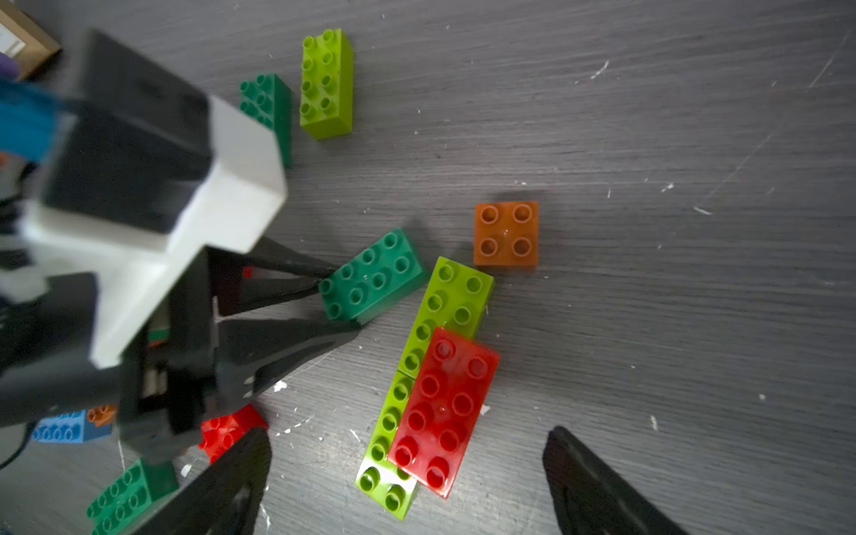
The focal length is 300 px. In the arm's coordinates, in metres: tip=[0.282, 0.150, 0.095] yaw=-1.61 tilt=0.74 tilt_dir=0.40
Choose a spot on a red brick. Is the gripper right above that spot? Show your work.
Red brick: at (445, 407)
Spot straight below the gripper: (447, 410)
Gap right in the image ~ -0.001 m
Gap up in the image ~ 0.001 m
Image right, in the arm's axes = (cos(yaw), sin(yaw)) = (cos(-1.61), sin(-1.61)) = (-0.039, -0.999)
Image up, in the arm's axes = (-sin(yaw), cos(yaw)) = (0.999, -0.039)
Move = gap right * image right + gap up * image up = -0.001 * (-0.039, -0.999) + 0.001 * (0.999, -0.039) = (0.001, 0.001) m
New position = tip + move = (0.282, 0.150) + (0.001, 0.001) = (0.283, 0.151) m
Distance to move = sqrt(0.001**2 + 0.001**2) = 0.001 m
Lined up (within 0.02 m)? 0.001 < 0.02, so yes
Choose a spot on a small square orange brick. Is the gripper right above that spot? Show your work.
Small square orange brick: at (506, 234)
Spot straight below the gripper: (447, 410)
Gap right in the image ~ 0.028 m
Gap up in the image ~ 0.079 m
Image right, in the arm's axes = (cos(yaw), sin(yaw)) = (cos(-1.61), sin(-1.61)) = (-0.039, -0.999)
Image up, in the arm's axes = (-sin(yaw), cos(yaw)) = (0.999, -0.039)
Move = gap right * image right + gap up * image up = 0.028 * (-0.039, -0.999) + 0.079 * (0.999, -0.039) = (0.078, -0.031) m
New position = tip + move = (0.282, 0.150) + (0.078, -0.031) = (0.360, 0.119) m
Distance to move = sqrt(0.078**2 + (-0.031)**2) = 0.084 m
Lined up (within 0.02 m)? 0.084 >= 0.02, so no
